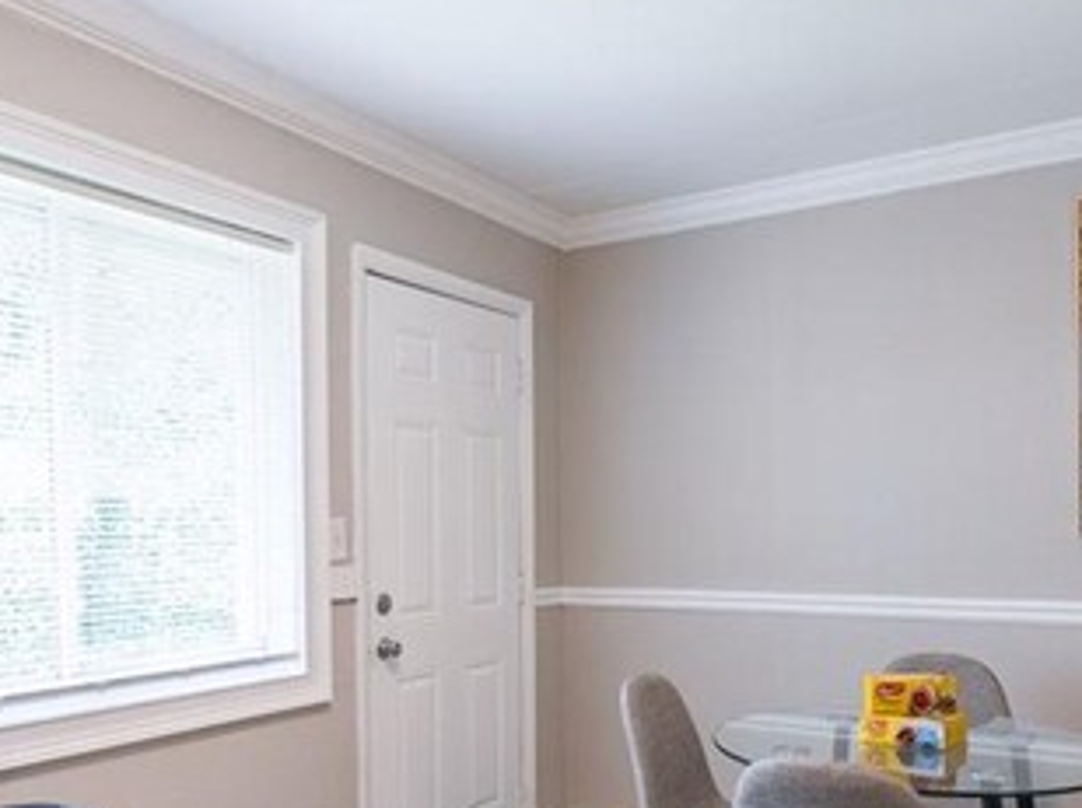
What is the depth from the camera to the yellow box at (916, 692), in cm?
243.0
